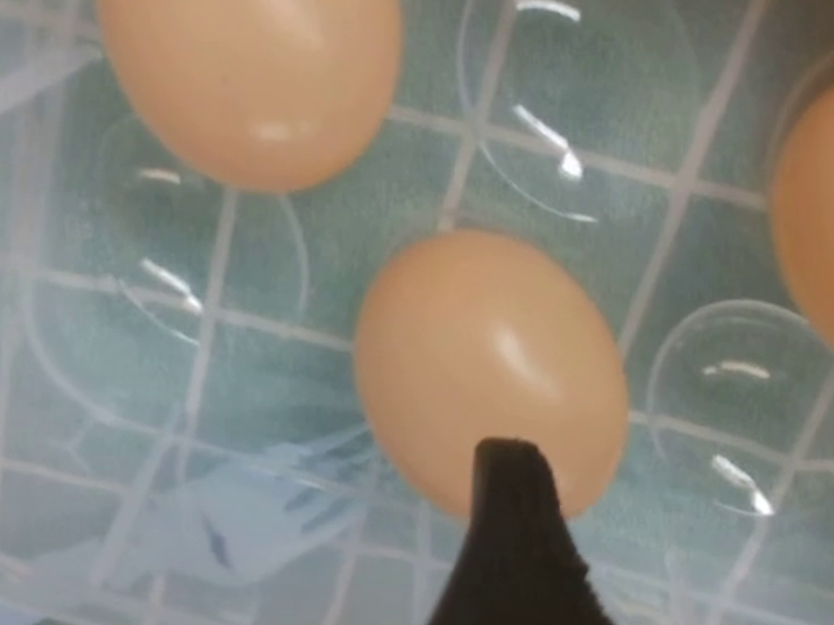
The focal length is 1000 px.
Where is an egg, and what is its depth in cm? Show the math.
Location: (250, 15)
Endpoints: (105, 46), (401, 46)
Apparent size = 401 − 105 = 296 px
Real size ≈ 4.1 cm
Depth = focal length × real size / apparent size = 1000 × 4.1 / 296 = 13.9 cm
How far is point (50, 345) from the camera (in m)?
0.203
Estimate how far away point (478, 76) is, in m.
0.173
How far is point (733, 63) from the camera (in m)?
0.169
